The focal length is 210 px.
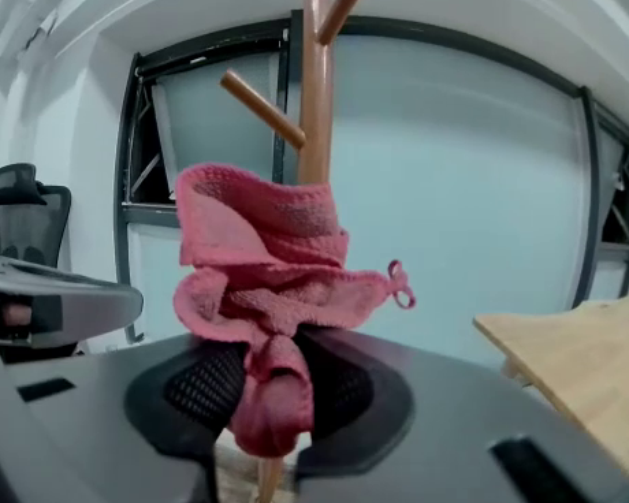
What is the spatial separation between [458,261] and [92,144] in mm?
1569

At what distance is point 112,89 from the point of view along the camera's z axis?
462mm

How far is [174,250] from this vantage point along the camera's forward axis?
783mm

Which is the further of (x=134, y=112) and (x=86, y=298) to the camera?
(x=134, y=112)

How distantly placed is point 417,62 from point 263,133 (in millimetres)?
702

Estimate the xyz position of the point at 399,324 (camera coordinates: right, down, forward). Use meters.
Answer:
(0.345, 0.293, 0.813)

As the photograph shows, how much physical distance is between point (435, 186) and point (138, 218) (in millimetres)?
1236

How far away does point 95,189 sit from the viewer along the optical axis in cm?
54.2

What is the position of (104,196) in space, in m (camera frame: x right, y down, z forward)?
(-0.923, -0.223, 0.598)

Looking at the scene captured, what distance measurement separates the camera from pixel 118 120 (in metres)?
0.554

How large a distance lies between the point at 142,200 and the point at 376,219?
1091 millimetres

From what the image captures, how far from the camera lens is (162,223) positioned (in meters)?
0.707

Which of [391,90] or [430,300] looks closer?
[391,90]

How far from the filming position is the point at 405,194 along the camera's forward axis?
712 millimetres

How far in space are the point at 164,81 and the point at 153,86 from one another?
6.5cm

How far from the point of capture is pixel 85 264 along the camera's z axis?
55.7 centimetres

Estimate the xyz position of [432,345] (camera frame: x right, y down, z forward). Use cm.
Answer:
(51.1, 40.2, 83.0)

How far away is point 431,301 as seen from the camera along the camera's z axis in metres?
0.789

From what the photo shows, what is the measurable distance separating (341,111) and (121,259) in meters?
1.178

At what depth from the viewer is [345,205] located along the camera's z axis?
727 millimetres

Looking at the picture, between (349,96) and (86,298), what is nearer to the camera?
(86,298)
